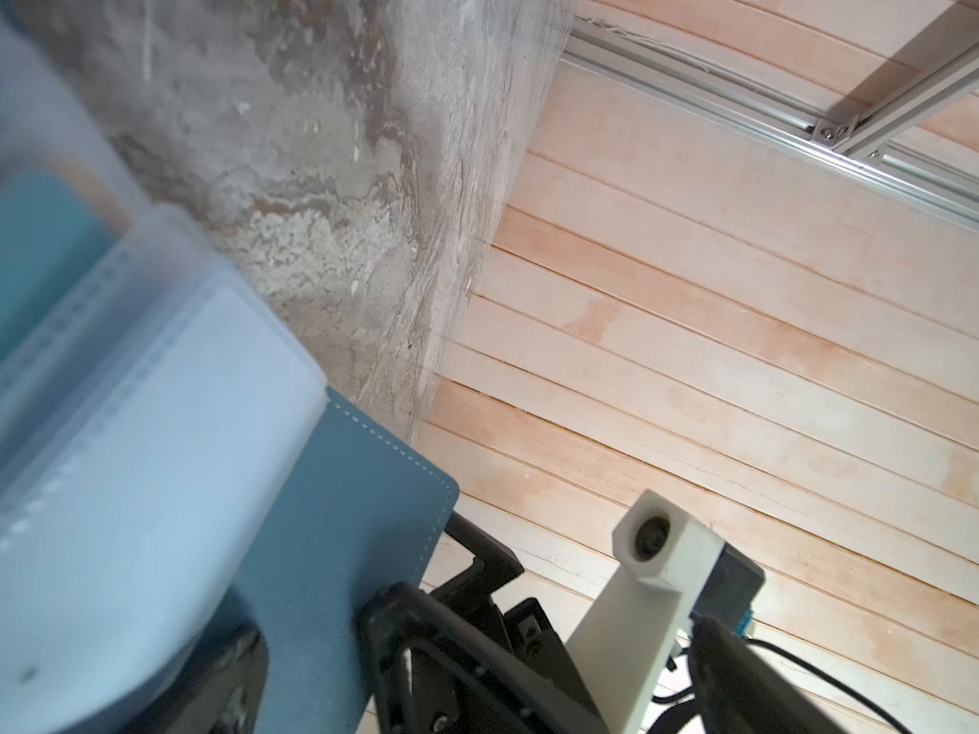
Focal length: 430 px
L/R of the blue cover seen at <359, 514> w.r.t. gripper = left
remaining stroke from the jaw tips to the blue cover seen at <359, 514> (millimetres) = 25
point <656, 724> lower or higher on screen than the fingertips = lower
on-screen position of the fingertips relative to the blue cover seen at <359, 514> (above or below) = below
